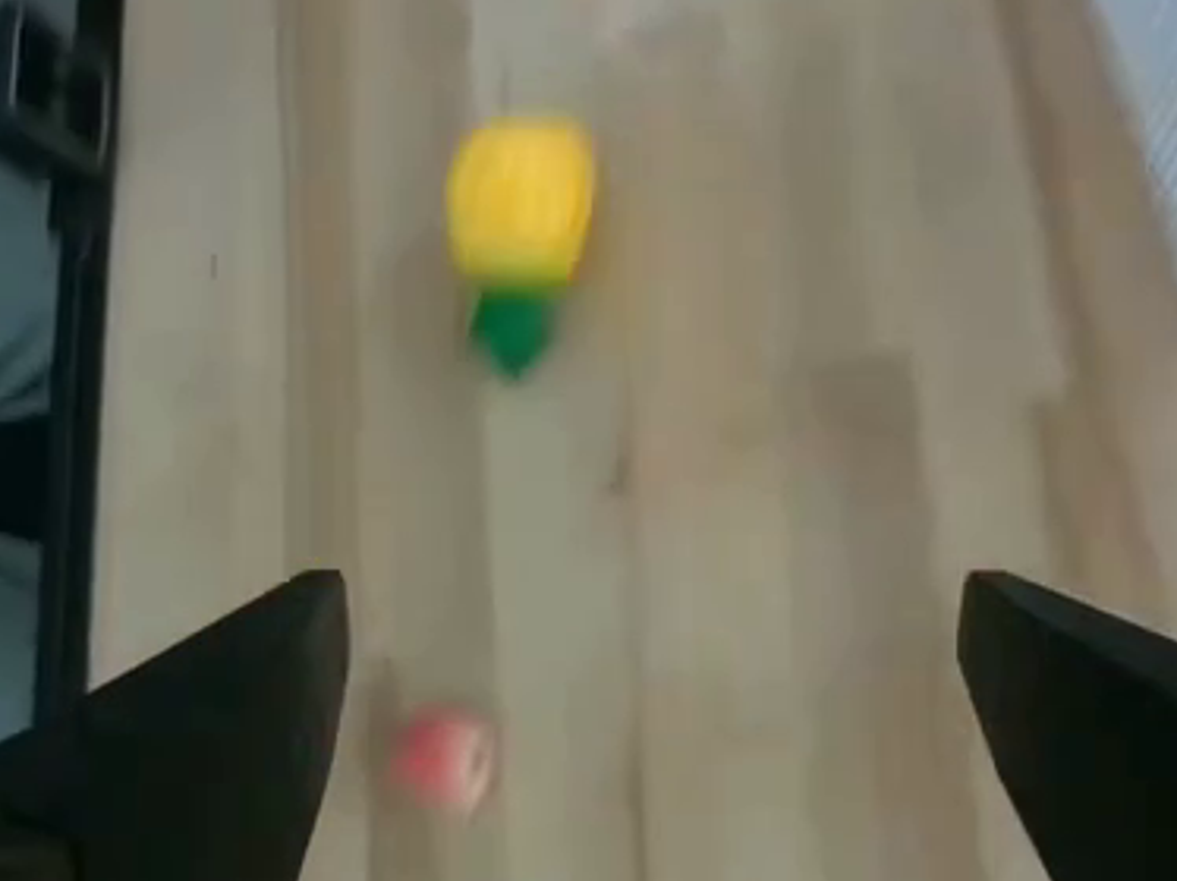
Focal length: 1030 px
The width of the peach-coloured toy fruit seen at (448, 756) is three centimetres.
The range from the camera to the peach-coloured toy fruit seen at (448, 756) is thirty centimetres.
